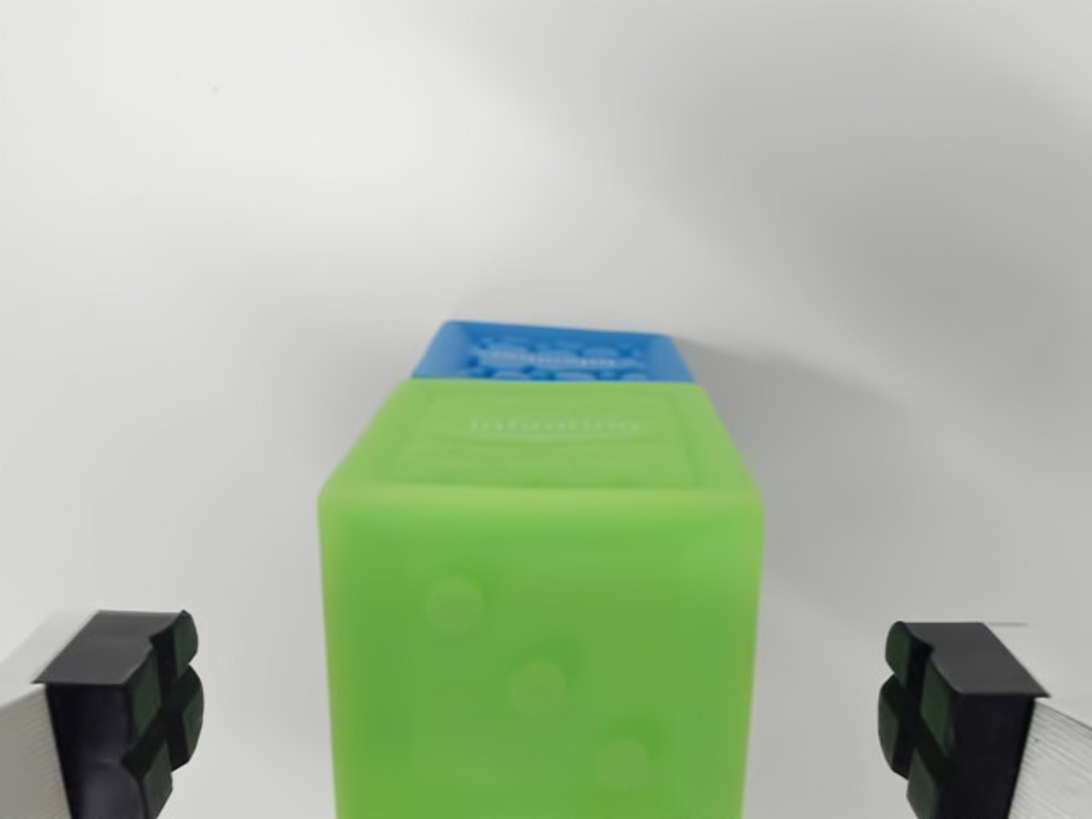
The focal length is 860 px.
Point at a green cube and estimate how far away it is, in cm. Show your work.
Pixel: (543, 546)
Endpoints: (325, 598), (756, 598)
Size in pixels = 756 - 325 = 431 px
Real size: about 5.2 cm
Distance = focal length * real size / size in pixels = 860 * 5.2 / 431 = 10.4 cm
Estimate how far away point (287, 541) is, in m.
0.219
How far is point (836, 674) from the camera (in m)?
0.227
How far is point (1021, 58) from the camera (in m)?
0.184
